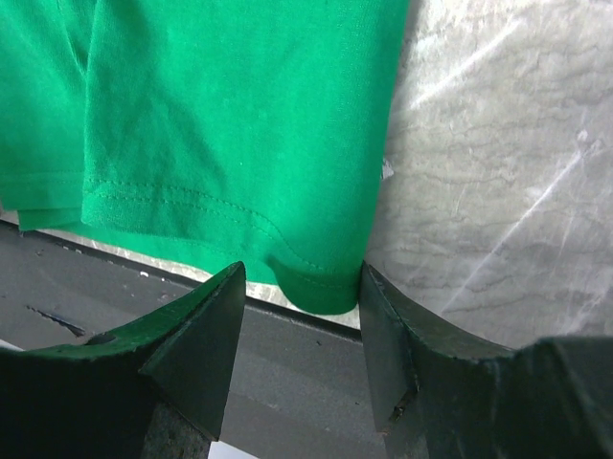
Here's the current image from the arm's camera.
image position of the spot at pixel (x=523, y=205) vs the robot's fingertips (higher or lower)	higher
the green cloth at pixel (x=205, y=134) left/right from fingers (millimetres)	37 left
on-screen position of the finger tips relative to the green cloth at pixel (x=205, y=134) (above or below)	below
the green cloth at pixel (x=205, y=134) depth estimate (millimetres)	145
